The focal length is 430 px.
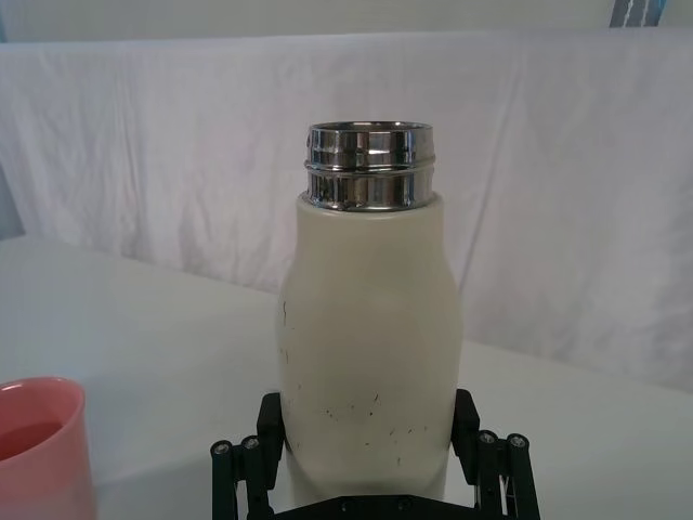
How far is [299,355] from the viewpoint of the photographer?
13.4cm

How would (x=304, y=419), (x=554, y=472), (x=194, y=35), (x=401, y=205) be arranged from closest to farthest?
(x=401, y=205) < (x=304, y=419) < (x=554, y=472) < (x=194, y=35)

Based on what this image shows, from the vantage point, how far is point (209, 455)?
0.30m

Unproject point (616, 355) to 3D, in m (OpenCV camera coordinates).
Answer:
(0.285, 0.095, 0.452)

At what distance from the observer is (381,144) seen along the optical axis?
11.3 cm

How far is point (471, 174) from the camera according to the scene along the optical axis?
0.46 meters

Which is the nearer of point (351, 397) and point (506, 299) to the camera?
point (351, 397)

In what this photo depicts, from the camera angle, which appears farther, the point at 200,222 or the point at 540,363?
the point at 200,222

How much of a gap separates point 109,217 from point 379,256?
0.76m

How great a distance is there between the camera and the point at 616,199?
41.0cm

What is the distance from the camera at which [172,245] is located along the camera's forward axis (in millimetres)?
697

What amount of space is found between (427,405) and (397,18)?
66.7 cm

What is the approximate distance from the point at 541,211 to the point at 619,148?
0.289 ft

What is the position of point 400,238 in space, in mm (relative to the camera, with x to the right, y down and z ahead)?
(14, -8, 117)

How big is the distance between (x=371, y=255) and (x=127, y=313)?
466 millimetres

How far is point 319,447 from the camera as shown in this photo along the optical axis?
0.14 m

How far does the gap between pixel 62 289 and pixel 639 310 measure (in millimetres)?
678

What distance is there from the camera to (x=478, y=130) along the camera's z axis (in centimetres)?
44.6

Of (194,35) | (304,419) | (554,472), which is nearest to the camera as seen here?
(304,419)

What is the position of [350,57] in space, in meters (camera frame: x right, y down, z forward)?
(0.000, -0.239, 0.485)

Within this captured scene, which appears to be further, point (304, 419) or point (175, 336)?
point (175, 336)

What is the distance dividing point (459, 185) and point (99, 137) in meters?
0.59

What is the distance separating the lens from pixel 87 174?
0.73 m
